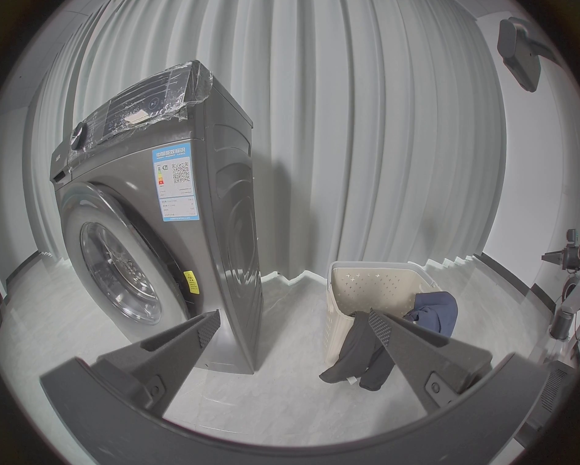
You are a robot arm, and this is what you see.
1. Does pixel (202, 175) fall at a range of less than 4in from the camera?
No
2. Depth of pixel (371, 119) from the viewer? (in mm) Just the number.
613
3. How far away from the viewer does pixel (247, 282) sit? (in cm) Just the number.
45.8
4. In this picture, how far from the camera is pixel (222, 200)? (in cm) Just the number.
27.4
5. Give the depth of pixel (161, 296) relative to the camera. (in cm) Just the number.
22.8
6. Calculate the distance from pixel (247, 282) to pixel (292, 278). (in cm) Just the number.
53.0
